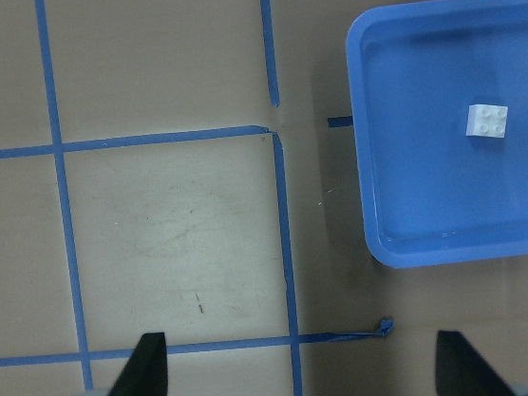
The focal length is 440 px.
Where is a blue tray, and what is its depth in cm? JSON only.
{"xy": [449, 196], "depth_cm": 48.1}
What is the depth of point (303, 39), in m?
0.47
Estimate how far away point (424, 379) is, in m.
0.50
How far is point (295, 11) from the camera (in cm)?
46.8
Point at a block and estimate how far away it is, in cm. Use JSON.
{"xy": [487, 120], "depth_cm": 45.4}
